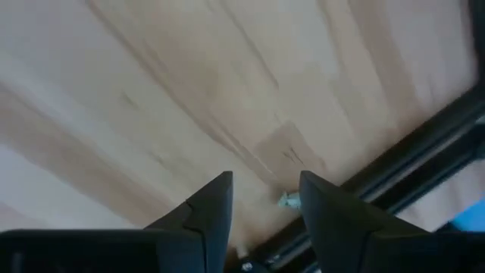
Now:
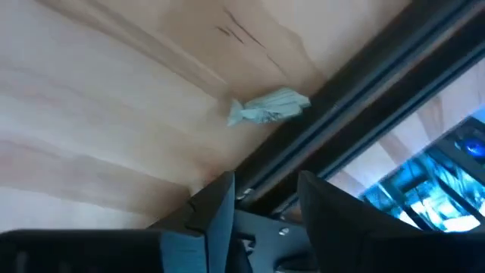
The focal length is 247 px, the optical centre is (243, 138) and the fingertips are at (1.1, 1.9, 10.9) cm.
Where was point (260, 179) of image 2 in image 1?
[287, 249]
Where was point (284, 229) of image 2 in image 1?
out of view
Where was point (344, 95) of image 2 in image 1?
[353, 193]
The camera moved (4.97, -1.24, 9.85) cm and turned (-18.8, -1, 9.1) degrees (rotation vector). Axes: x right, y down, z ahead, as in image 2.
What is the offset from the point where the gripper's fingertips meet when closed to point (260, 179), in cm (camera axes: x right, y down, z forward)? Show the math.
In image 1: (287, 249)
Lens distortion: small
Corrected for the turn = (287, 249) rotated by (18.8, 1, -9.1) degrees = (297, 154)
Parallax in x = 297 - 260 = 37 px
Pixels from centre = 297 - 243 = 54 px
Depth = (focal length * move right - pixels from centre * move ahead) / parallax = (247 * 4.97 - 54 * 9.85) / 37 = (1227.59 - 531.9) / 37 = 695.69 / 37 = 18.8 cm
Right of the camera = (x - centre x) * depth / focal length = (260 - 243) * 18.8 / 247 = 1.3 cm
Down from the camera = (y - centre y) * depth / focal length = (179 - 138) * 18.8 / 247 = 3.1 cm
From the fingertips = (right, down, depth) - fingertips = (1.3, 3.1, 18.8) - (1.1, 1.9, 10.9) = (0.2, 1.2, 7.9) cm
Between the fingers? no
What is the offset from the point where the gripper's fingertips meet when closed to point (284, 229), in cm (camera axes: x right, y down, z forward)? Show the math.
In image 1: out of view, so can't triangulate
Depth by eye: about 24.1 cm
Right of the camera = (x - centre x) * depth / focal length = (284 - 243) * 24.1 / 247 = 4.0 cm
Down from the camera = (y - centre y) * depth / focal length = (229 - 138) * 24.1 / 247 = 8.9 cm
From the fingertips = (right, down, depth) - fingertips = (4.0, 8.9, 24.1) - (1.1, 1.9, 10.9) = (2.9, 7.0, 13.2) cm
Between the fingers? no
